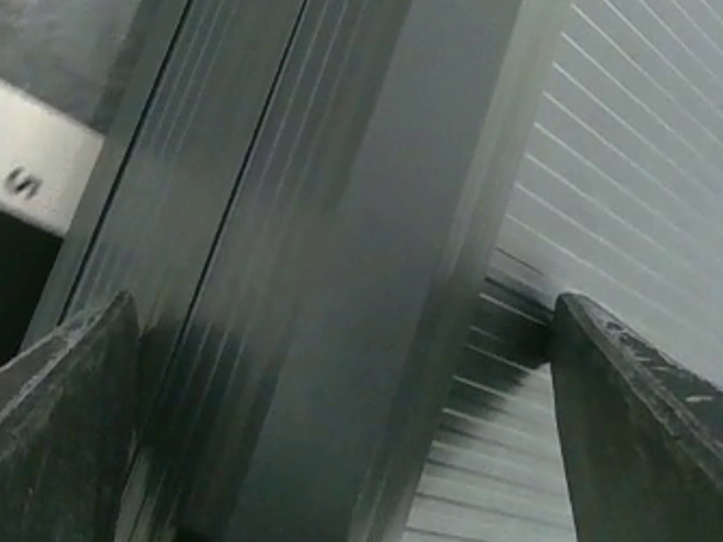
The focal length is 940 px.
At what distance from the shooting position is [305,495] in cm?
11.9

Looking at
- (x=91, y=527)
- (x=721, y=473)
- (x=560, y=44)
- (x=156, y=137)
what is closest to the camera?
(x=721, y=473)

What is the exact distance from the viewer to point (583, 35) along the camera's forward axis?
0.14m

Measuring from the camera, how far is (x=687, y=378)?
0.11 metres

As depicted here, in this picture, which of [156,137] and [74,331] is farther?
[156,137]

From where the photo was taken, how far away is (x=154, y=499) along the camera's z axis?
0.434ft

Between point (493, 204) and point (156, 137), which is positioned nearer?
point (493, 204)

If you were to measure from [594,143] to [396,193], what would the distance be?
0.04 m

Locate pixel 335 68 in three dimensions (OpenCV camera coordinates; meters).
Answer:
(-0.004, -0.030, 0.134)

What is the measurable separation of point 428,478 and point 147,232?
64mm

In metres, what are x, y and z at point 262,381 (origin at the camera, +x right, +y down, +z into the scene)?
(-0.013, 0.014, 0.123)

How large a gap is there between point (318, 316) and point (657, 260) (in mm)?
77

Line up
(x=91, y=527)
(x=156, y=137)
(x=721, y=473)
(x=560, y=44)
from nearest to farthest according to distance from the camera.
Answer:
(x=721, y=473) → (x=91, y=527) → (x=560, y=44) → (x=156, y=137)

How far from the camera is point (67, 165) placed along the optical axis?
0.641 feet

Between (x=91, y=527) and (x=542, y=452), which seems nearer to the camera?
(x=91, y=527)

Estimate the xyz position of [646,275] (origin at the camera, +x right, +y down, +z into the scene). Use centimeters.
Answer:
(5.1, 0.1, 16.9)

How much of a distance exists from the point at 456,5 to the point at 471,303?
41 mm

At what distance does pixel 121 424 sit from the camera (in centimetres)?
13.3

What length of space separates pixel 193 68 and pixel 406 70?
0.196 feet

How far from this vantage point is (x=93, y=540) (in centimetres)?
12.1

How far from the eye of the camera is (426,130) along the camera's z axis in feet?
0.41

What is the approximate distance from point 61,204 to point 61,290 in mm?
26

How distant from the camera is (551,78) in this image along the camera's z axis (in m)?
0.14
